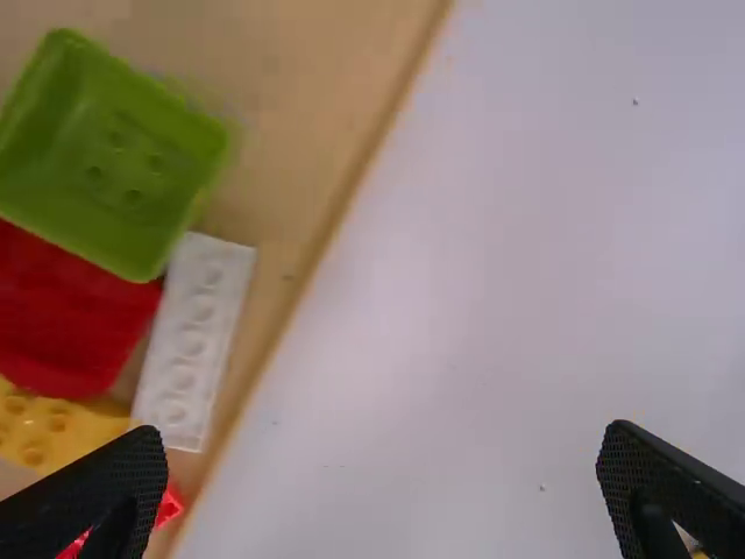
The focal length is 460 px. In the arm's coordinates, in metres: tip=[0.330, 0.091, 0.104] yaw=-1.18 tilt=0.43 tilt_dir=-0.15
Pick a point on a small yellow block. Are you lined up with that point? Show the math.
Small yellow block: pixel (48, 433)
Going straight down, the gripper lands at: (321, 328)
Offset right in the image ≈ -0.113 m
Offset up in the image ≈ -0.033 m
Image right, in the arm's axes = (cos(yaw), sin(yaw)) = (cos(-1.18), sin(-1.18)) = (0.381, -0.925)
Image up, in the arm's axes = (-sin(yaw), cos(yaw)) = (0.925, 0.381)
Move = offset right × image right + offset up × image up = -0.113 × (0.381, -0.925) + (-0.033) × (0.925, 0.381) = (-0.074, 0.092) m
Goal = tip + move = (0.330, 0.091) + (-0.074, 0.092) = (0.256, 0.183) m
Length of the move = √((-0.074)² + 0.092²) = 0.118 m
Lined up (within 0.02 m)? 0.118 ≥ 0.02, so no
